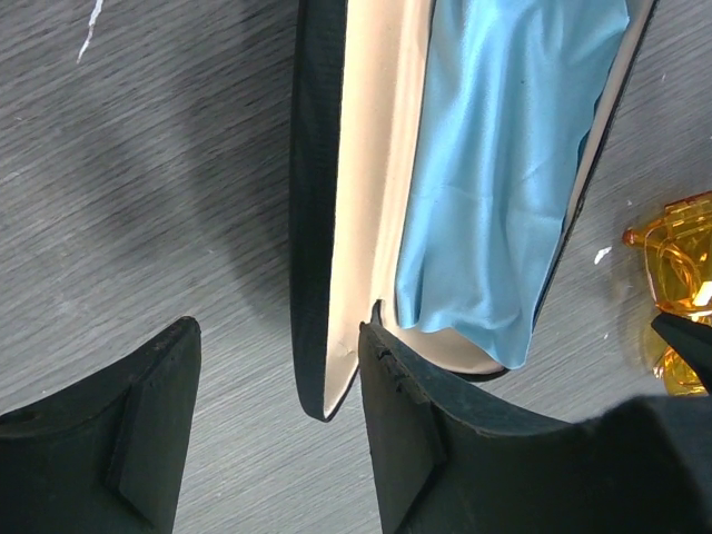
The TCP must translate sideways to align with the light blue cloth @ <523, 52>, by 2.8 inches to the right.
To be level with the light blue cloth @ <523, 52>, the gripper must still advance 2.2 inches.
